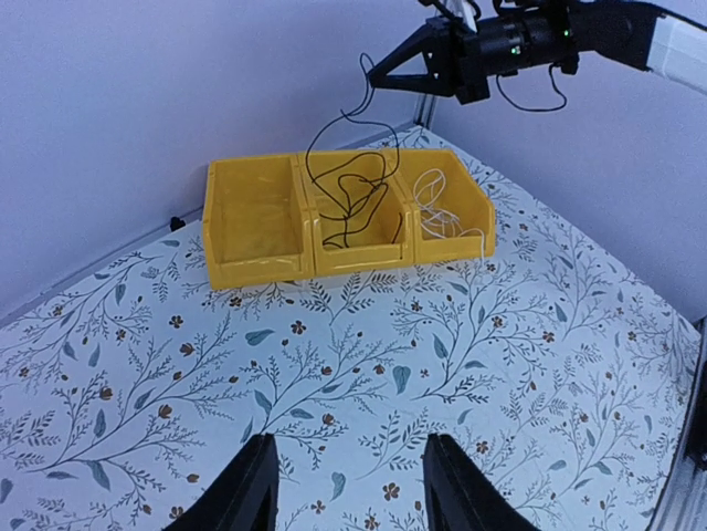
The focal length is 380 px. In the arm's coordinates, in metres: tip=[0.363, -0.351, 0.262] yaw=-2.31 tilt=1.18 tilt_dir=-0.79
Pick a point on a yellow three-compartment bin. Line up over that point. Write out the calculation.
Yellow three-compartment bin: at (273, 229)
Where the gripper would land: (315, 511)
Gap right in the picture ≈ -0.075 m
Gap up in the picture ≈ 0.343 m
Picture right, in the arm's axes = (cos(yaw), sin(yaw)) = (cos(-2.31), sin(-2.31)) = (-0.674, -0.739)
Picture up, in the arm's axes = (-sin(yaw), cos(yaw)) = (0.739, -0.674)
Move = gap right × picture right + gap up × picture up = -0.075 × (-0.674, -0.739) + 0.343 × (0.739, -0.674) = (0.304, -0.176) m
Target = tip + move = (0.363, -0.351) + (0.304, -0.176) = (0.667, -0.527) m
Distance to move = √(0.304² + (-0.176)²) = 0.351 m
Lined up already (within 0.02 m)? 0.351 ≥ 0.02, so no
